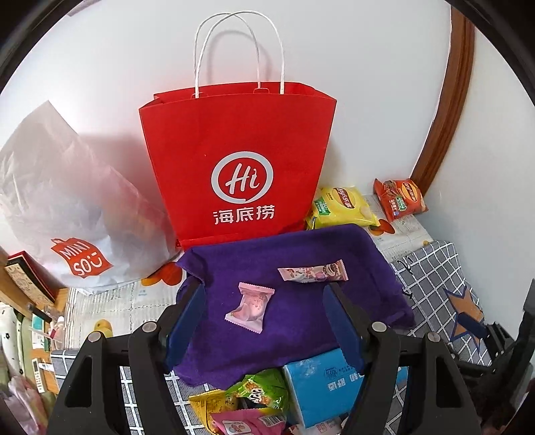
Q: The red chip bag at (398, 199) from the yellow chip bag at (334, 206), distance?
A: 21.7 centimeters
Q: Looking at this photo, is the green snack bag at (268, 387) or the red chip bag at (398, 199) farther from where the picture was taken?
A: the red chip bag
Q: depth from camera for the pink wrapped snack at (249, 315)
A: 27.0 centimeters
